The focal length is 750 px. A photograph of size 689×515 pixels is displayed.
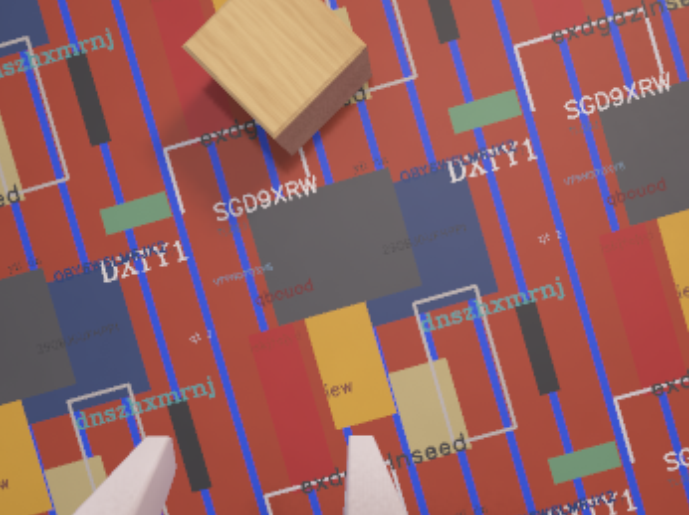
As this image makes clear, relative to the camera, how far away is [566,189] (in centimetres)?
31.2

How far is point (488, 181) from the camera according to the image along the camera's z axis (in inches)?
12.39

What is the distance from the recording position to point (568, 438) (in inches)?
12.28

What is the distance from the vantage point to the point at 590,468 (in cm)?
31.1

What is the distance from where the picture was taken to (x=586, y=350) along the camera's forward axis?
1.021 ft

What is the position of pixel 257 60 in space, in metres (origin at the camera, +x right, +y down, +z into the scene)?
(-0.031, -0.071, 0.274)

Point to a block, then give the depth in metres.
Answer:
(281, 54), 0.273 metres

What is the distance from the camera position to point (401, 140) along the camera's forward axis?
318 mm

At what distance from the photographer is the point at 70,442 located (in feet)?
1.08

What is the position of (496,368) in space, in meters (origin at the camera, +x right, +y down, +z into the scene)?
(0.065, 0.047, 0.314)

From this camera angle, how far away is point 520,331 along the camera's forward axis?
31.4 centimetres
